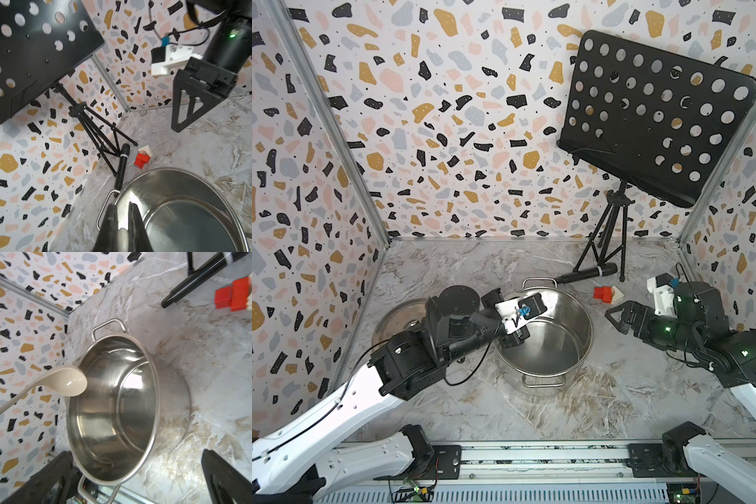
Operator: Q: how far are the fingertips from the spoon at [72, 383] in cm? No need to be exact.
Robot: Roughly 23 cm.
